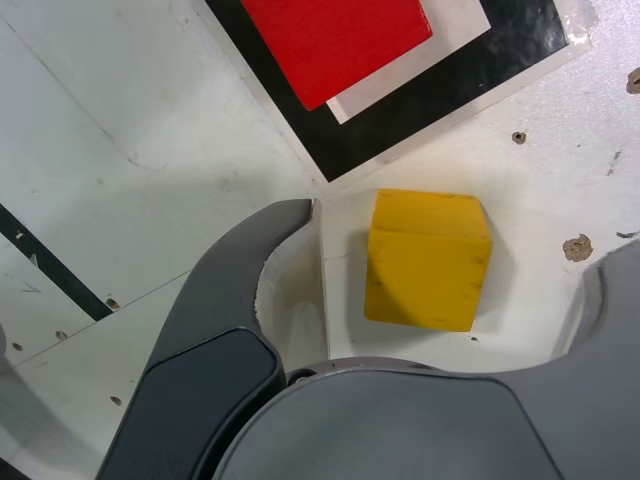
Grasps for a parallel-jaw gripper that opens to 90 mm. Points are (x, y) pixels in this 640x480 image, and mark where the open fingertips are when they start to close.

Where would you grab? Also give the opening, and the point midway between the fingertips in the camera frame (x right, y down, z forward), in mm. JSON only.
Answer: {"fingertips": [[346, 237], [500, 251]], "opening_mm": 63, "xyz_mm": [43, 1, 163]}

